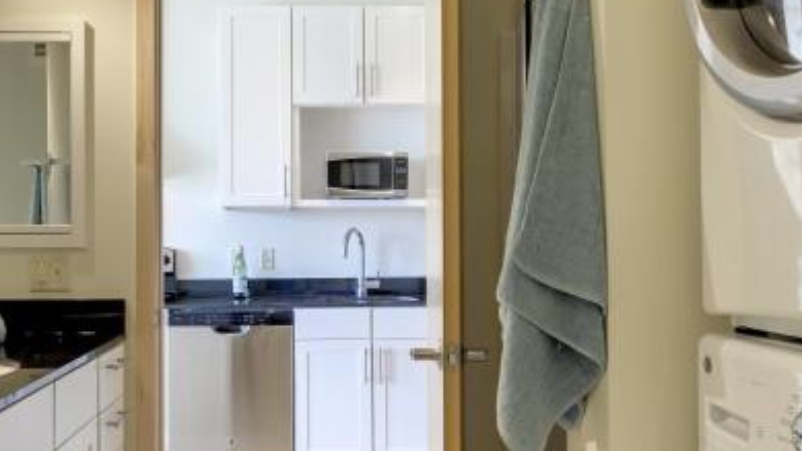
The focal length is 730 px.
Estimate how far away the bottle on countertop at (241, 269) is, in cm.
405.1
